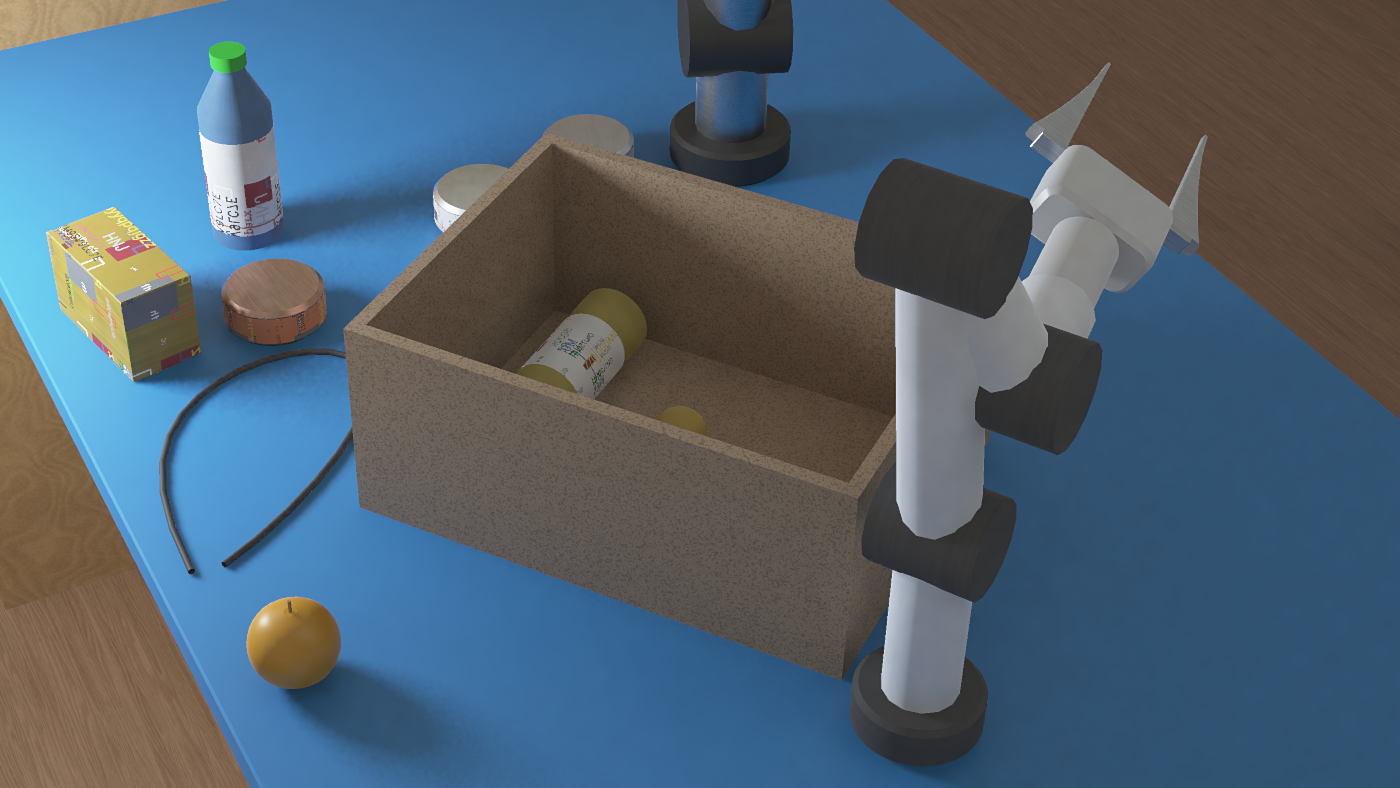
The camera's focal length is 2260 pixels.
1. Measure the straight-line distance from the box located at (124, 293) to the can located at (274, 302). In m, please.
0.13 metres
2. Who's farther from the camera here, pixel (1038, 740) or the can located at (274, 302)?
the can located at (274, 302)
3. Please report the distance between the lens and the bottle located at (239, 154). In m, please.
1.93 metres
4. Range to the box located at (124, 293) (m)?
1.80 metres
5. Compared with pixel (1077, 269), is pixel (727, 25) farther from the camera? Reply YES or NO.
YES
